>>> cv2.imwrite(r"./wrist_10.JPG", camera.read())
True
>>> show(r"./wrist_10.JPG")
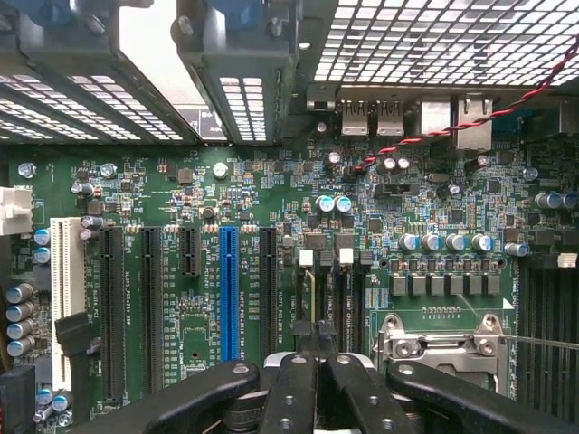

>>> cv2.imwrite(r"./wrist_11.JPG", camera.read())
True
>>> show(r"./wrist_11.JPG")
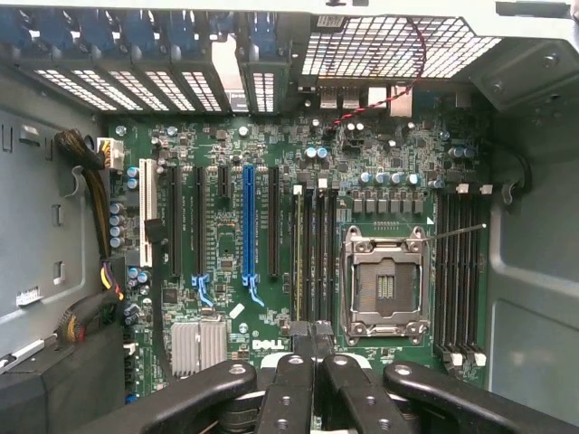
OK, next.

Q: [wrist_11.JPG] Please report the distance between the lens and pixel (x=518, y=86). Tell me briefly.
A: 22.3 cm, roughly.
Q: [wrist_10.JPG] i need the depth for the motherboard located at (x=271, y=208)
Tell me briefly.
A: I'd say 19.1 cm.
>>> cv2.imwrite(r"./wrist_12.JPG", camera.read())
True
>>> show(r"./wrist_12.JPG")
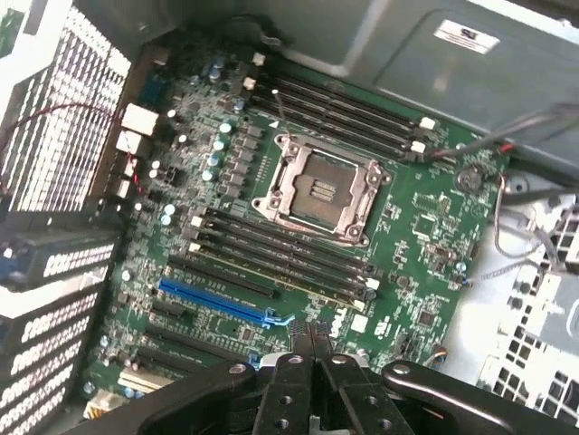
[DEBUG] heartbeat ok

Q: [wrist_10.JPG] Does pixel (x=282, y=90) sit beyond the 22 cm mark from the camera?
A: no
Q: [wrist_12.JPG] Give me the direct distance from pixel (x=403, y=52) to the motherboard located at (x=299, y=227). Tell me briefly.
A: Best guess: 14.8 cm.
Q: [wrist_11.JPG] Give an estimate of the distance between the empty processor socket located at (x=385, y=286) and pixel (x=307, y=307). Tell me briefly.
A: Just about 6.9 cm.
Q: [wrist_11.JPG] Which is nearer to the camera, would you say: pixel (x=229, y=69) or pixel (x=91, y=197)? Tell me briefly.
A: Pixel (x=229, y=69) is the nearer one.
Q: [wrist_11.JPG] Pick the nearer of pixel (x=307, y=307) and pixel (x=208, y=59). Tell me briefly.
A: That's pixel (x=208, y=59).
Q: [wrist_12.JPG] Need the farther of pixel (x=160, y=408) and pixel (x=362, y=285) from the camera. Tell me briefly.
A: Pixel (x=362, y=285) lies farther out.
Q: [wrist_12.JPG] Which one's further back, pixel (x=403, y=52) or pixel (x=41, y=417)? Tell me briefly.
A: Pixel (x=41, y=417) is the farther one.
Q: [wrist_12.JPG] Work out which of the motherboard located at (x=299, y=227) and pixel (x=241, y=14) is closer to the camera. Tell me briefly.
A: pixel (x=241, y=14)
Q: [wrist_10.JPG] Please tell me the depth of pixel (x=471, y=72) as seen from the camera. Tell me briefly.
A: Approximately 14.3 cm.
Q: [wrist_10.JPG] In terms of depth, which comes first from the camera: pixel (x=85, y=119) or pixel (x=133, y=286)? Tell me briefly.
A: Going with pixel (x=85, y=119).
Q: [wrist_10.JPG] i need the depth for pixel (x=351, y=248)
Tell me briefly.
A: Roughly 18.1 cm.
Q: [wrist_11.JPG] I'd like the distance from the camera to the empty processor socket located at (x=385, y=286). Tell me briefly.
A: It's roughly 30.4 cm from the lens.
